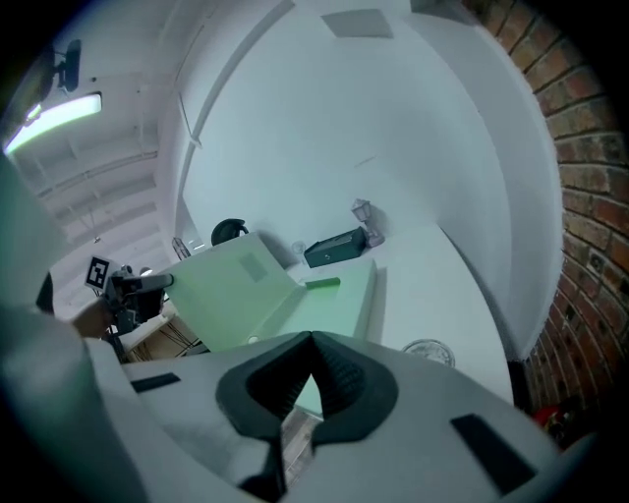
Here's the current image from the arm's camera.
Prompt: Find out if the surface at column 381, row 283 is farther than 51 centimetres from the camera
(yes/no)
Response: no

Prompt: What's the depth to the surface at column 224, row 209?
Response: 107.5 centimetres

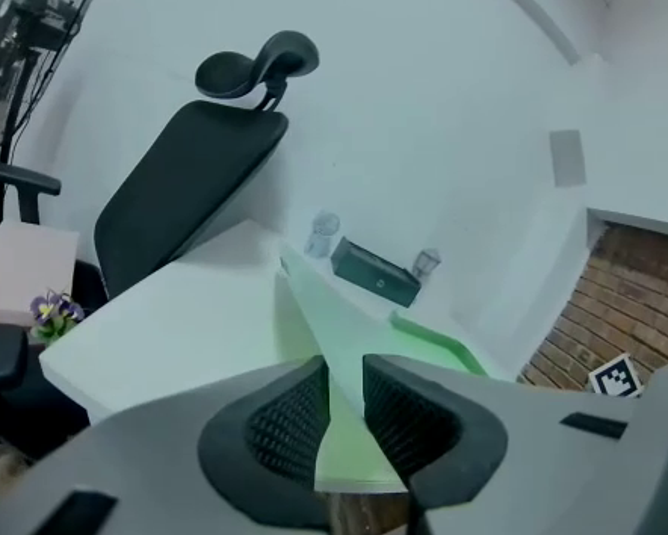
Prompt: Find out if the surface at column 429, row 173 is farther than 100 centimetres from the camera
(yes/no)
Response: no

Prompt: What's the depth to the surface at column 185, row 228?
Response: 25.4 centimetres

